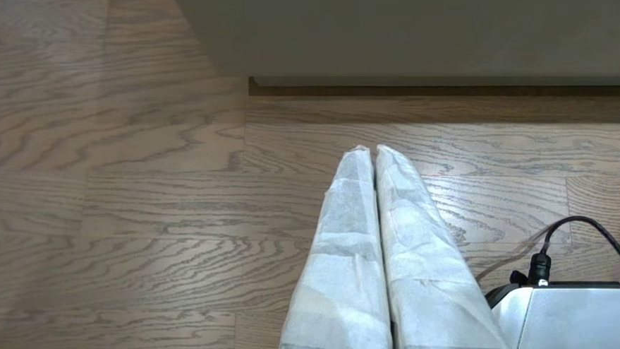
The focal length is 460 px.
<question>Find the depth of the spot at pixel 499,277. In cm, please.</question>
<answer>It's roughly 81.0 centimeters from the lens.</answer>
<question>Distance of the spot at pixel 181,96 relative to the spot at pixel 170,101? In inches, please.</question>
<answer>Looks like 0.9 inches.</answer>
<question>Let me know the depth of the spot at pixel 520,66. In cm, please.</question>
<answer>Looks like 77.9 centimeters.</answer>
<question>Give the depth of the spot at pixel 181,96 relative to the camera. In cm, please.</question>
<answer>About 92.3 centimeters.</answer>
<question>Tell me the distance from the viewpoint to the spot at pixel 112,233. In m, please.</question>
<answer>Maybe 0.861 meters.</answer>
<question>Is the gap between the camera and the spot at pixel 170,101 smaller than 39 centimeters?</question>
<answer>No.</answer>
